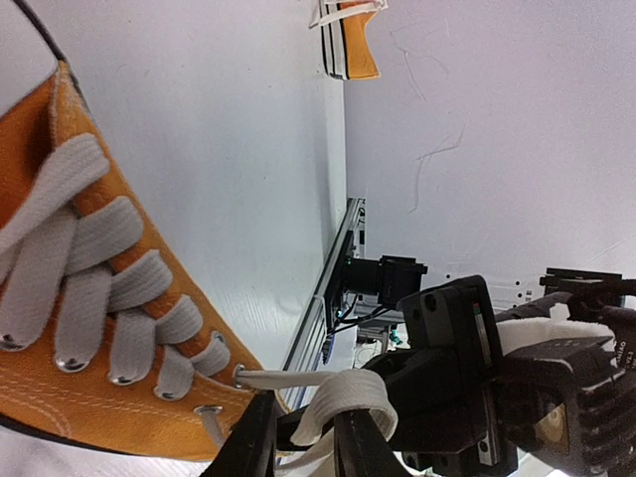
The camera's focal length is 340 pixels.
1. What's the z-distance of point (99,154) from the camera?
6.4 cm
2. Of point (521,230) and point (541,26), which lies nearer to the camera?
Point (541,26)
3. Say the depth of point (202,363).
8.9 cm
